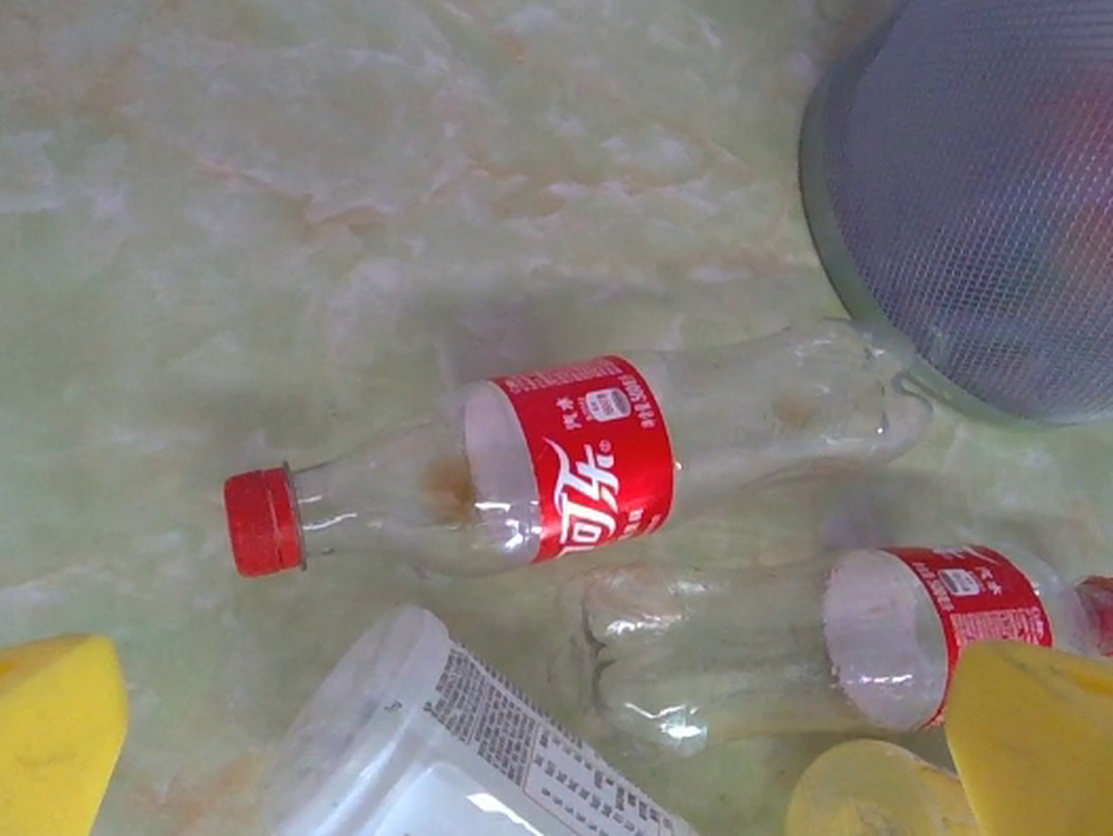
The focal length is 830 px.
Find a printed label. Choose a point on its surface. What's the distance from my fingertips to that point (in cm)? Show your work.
Where the fingertips would meet: pixel (534, 627), depth ≈ 9.5 cm
Printed label: pixel (593, 422), depth ≈ 24.8 cm
Ahead = object depth - fingertip depth = 24.8 - 9.5 = 15.3 cm
Right of the fingertips ≈ 1.9 cm
Down from the fingertips ≈ -1.4 cm
Total distance = √(ahead² + right² + down²) = √(15.3² + 1.9² + (-1.4)²) = 15.5 cm
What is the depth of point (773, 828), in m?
0.30
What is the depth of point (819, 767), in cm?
28.1
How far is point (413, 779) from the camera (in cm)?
20.2
